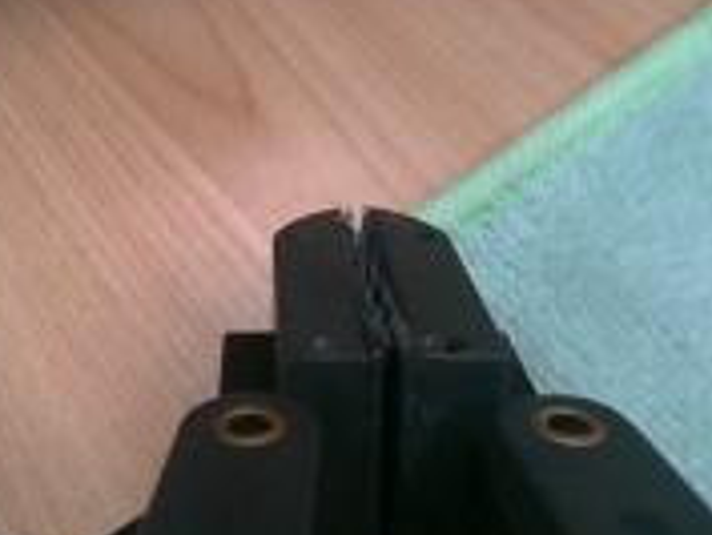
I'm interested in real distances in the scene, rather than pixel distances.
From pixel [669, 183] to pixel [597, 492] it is 9 cm.
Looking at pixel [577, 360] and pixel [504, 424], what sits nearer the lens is pixel [504, 424].
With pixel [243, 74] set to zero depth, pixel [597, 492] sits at -8 cm.
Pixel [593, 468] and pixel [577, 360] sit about 6 cm from each other.
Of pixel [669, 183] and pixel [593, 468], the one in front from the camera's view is pixel [593, 468].
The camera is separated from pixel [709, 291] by 13 cm.
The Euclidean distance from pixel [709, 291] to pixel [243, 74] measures 8 cm.
